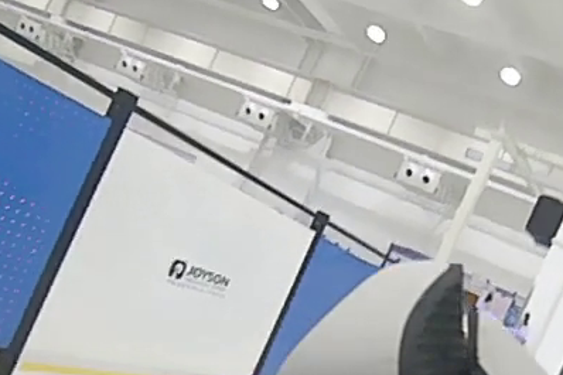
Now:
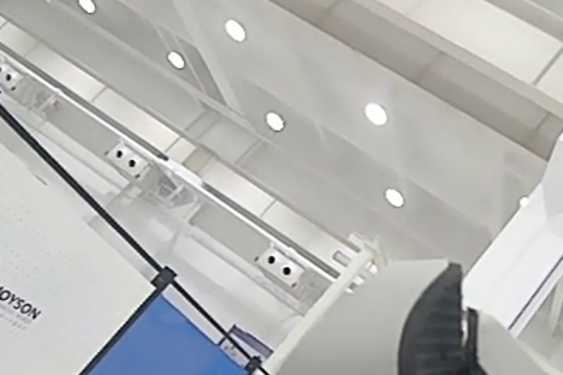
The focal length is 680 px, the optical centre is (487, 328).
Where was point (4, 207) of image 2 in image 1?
[174, 193]
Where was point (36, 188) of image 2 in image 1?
[193, 169]
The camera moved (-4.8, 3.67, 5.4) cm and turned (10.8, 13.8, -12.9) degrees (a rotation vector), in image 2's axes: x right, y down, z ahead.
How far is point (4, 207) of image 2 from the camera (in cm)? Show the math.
Match in image 1: (174, 193)
Lens distortion: too large to triangulate
Depth by eye ≈ 248.7 cm
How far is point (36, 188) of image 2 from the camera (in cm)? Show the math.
Match in image 1: (193, 169)
Lens distortion: too large to triangulate
Depth by eye ≈ 256.0 cm
